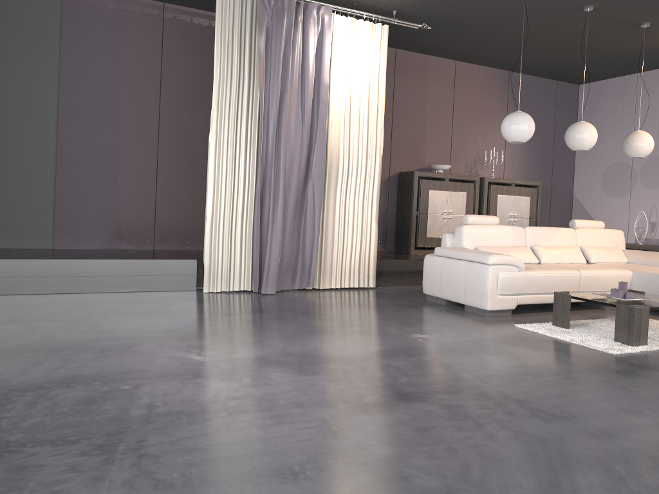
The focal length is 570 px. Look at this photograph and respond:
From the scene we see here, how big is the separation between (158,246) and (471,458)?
16.1 ft

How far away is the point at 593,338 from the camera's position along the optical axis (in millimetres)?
4094

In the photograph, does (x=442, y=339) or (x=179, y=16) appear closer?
(x=442, y=339)

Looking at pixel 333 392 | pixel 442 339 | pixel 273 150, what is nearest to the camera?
pixel 333 392

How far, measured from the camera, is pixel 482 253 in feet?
16.0

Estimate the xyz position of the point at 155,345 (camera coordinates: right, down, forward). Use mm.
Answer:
(-1028, 750, 3367)

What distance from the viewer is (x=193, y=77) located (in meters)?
6.38

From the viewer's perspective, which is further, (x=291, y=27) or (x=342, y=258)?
(x=342, y=258)

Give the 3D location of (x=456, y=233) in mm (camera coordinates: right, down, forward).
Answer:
(1239, 140, 5557)

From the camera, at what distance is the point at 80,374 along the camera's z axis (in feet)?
9.05

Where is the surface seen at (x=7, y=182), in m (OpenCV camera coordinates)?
(-3.18, -0.35, 5.63)

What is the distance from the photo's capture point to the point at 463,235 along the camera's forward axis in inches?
216

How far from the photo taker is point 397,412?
8.05 feet

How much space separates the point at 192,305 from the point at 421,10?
3.87 metres

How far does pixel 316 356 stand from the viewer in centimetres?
331

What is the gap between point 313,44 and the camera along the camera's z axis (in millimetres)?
5591

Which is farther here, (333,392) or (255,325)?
(255,325)

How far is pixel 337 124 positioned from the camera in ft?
19.4

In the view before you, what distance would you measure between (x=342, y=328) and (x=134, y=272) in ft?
7.24

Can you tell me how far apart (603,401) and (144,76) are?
533cm

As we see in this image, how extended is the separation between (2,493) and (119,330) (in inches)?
83.1

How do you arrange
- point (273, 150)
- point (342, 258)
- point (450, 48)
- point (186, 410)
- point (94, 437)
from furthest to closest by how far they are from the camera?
1. point (450, 48)
2. point (342, 258)
3. point (273, 150)
4. point (186, 410)
5. point (94, 437)

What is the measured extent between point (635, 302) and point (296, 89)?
346 centimetres
